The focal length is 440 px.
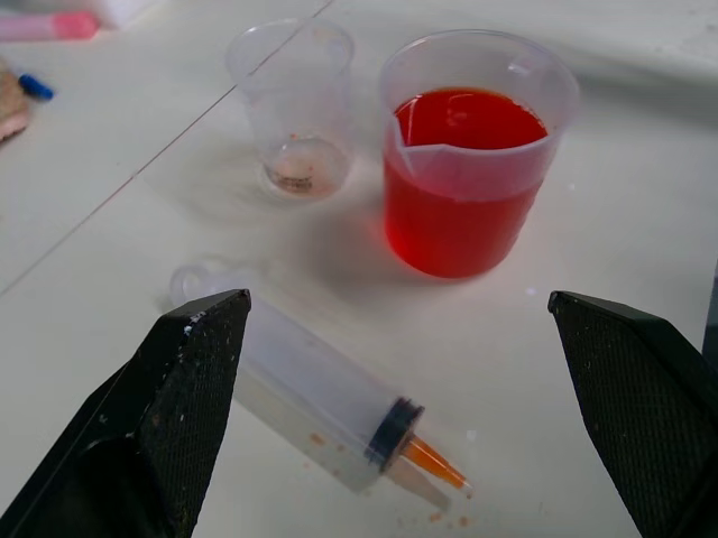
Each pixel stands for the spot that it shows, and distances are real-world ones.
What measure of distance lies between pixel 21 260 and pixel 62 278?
0.124 ft

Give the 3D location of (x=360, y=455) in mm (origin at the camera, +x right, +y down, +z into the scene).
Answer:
(2, 90, 218)

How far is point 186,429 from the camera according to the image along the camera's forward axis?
0.068 meters

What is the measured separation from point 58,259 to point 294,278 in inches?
6.39

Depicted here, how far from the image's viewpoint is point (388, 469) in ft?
0.699

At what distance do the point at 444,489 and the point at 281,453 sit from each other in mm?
81

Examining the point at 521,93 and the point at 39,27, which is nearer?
the point at 521,93

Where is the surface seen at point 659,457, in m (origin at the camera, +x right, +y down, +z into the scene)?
(0.046, 0.028, 0.067)

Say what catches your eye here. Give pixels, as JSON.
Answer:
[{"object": "plain cup", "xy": [294, 103]}]

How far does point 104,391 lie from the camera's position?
2.46 inches

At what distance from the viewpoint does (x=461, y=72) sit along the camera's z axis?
0.789 ft

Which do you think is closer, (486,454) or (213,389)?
(213,389)

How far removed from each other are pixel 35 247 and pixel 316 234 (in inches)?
7.64

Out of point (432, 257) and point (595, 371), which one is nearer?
point (595, 371)

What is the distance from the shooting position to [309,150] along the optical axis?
0.300 metres

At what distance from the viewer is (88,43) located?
43.4 cm

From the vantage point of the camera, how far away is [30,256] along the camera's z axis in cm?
29.8

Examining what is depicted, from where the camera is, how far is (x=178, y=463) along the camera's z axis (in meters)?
0.066
